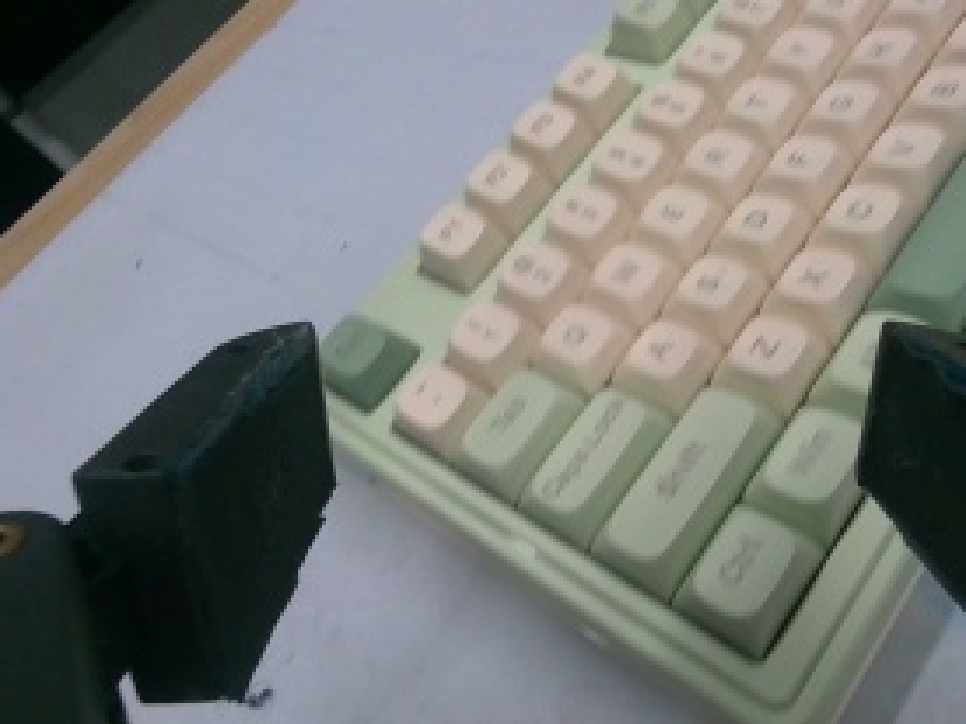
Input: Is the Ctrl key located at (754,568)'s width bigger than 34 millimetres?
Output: No
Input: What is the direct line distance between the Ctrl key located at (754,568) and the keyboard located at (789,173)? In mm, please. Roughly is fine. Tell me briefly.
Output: Around 91 millimetres, point to point.
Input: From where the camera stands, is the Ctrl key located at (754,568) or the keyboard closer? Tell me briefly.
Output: That's the Ctrl key.
